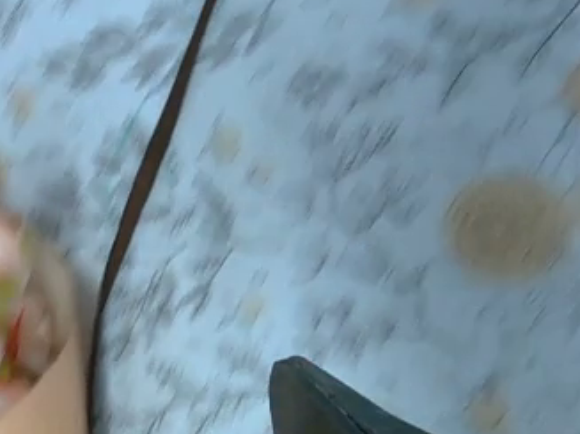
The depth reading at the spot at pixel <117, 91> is 33 centimeters.
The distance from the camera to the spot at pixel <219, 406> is 31 centimeters.
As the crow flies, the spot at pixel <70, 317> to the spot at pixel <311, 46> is 15 centimeters.
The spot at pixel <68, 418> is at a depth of 30 centimeters.
